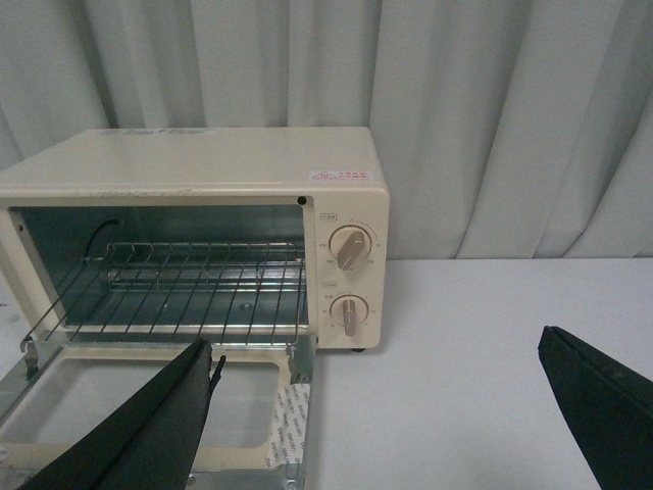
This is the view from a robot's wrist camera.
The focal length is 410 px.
Tell me whether the jaws would still fall short of the knobs located at (349, 315) once pushed 10 cm along their axis. Reply YES or NO.
Answer: YES
